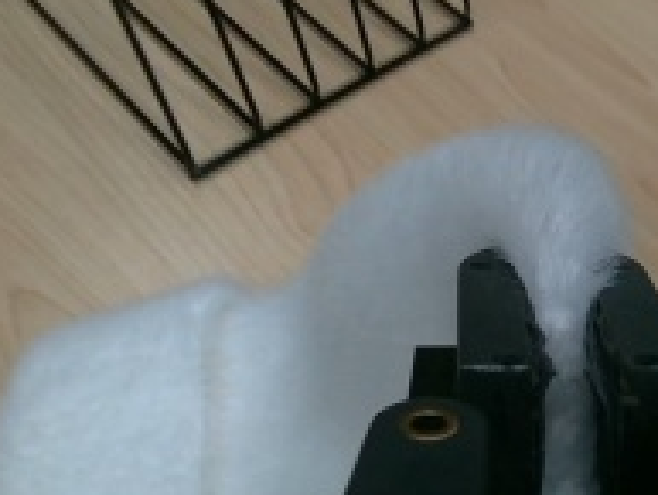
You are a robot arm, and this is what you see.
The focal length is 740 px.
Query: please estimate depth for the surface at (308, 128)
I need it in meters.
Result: approx. 0.331 meters
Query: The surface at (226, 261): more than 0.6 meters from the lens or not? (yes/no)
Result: no
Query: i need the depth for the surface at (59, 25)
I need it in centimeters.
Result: approx. 36.5 centimeters
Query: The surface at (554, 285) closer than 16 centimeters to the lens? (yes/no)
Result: yes
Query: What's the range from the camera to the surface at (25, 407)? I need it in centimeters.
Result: approx. 25.7 centimeters
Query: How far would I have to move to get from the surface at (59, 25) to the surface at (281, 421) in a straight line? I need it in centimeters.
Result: approx. 22.2 centimeters
